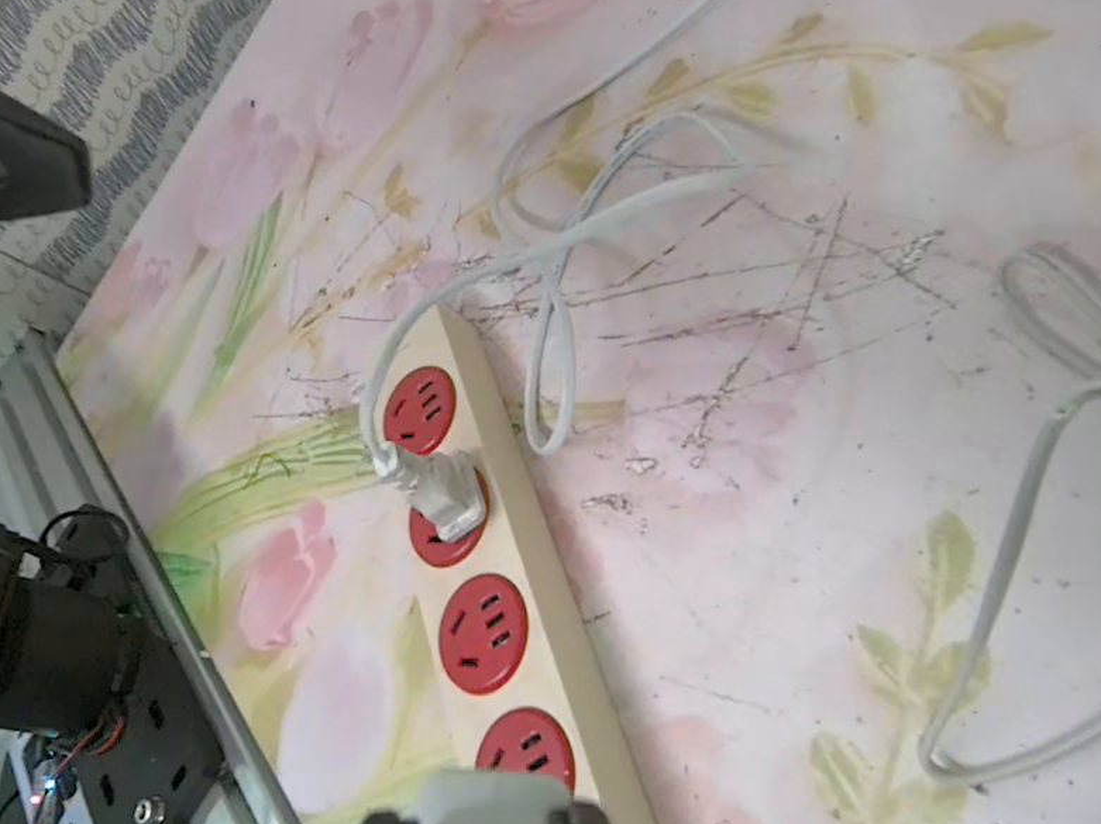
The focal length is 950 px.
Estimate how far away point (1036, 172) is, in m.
0.29
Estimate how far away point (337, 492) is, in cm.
43.8
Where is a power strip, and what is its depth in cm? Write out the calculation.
Position in the image: (499, 606)
Opposite edges: (446, 700), (593, 647)
Size in pixels = sqrt((593 - 446)^2 + (700 - 647)^2) = 156 px
True size ≈ 5.3 cm
Depth = focal length * true size / size in pixels = 950 * 5.3 / 156 = 32.3 cm
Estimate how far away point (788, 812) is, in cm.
27.1
